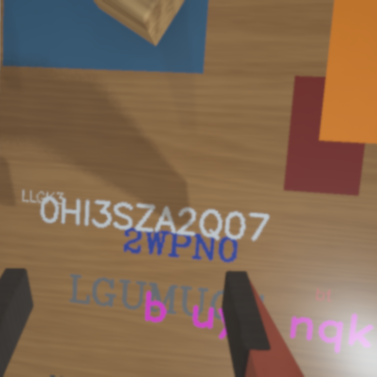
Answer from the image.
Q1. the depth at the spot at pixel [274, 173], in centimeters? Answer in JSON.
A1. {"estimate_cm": 14.5}

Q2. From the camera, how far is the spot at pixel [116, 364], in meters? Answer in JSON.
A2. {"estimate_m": 0.157}

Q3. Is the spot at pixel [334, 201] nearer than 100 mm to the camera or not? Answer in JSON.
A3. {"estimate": false}

